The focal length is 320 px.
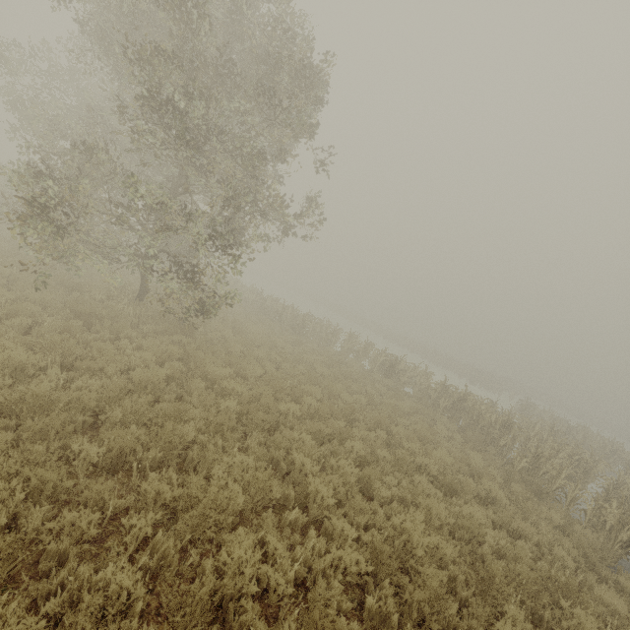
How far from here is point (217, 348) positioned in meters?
10.9

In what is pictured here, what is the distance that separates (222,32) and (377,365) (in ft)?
53.6

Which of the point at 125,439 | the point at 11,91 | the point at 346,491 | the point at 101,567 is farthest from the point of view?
the point at 11,91

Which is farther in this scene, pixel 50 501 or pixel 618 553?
pixel 618 553

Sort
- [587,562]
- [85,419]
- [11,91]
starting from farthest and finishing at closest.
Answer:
[11,91] → [587,562] → [85,419]

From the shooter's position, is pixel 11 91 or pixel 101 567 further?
pixel 11 91

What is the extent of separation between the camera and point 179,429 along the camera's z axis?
5312 mm

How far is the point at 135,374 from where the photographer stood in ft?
23.1

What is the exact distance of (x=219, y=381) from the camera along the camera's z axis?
7.98 metres

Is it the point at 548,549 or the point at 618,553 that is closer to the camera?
the point at 548,549

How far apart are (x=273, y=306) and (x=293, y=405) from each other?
15.2m

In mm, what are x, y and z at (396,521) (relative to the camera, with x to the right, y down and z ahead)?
(1428, 3626, 5539)

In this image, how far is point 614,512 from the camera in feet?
26.6

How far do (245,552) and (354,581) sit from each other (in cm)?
163

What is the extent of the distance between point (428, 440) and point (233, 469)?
7.51 meters

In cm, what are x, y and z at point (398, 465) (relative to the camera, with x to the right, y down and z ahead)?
(215, 387, 812)

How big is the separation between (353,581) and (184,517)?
2.51 m

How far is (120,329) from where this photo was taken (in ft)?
30.2

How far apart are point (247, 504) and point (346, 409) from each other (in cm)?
596

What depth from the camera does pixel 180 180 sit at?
11.7 m

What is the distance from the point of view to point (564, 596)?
5629mm

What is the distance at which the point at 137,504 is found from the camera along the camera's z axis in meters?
4.32
